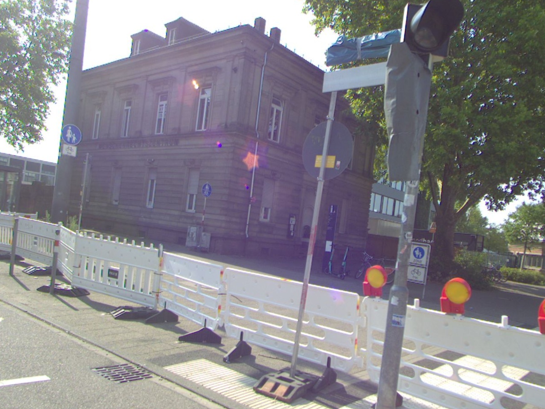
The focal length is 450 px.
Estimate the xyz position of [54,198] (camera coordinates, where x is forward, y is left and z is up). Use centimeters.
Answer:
(3167, 1527, 38)

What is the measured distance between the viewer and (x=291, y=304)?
503 cm

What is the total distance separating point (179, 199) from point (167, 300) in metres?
14.2

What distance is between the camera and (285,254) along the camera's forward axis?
919 inches

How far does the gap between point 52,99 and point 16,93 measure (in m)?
3.71

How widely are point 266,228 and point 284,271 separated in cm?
575

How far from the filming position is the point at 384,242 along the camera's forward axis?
32324 mm

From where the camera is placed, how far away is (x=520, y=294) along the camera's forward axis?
21800mm

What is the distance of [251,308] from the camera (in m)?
8.73

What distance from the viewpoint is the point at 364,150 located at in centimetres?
2908

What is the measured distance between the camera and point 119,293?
7.55 meters

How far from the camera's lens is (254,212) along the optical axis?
70.4 ft

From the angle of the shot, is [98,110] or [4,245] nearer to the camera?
[4,245]

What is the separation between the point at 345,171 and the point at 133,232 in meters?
21.9

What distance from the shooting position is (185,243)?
21857mm

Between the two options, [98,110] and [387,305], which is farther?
[98,110]

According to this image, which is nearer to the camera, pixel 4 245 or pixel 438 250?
pixel 4 245

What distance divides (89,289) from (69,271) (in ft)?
3.53

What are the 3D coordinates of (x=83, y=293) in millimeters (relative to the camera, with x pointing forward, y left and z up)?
(8104, 3447, -1550)

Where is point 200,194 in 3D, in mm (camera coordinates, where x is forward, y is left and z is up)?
(21465, 3445, 447)

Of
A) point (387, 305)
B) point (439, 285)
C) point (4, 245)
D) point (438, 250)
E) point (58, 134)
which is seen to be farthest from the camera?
point (438, 250)

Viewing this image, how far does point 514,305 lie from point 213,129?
1466 cm

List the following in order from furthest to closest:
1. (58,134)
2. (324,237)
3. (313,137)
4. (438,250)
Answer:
(324,237) → (438,250) → (58,134) → (313,137)
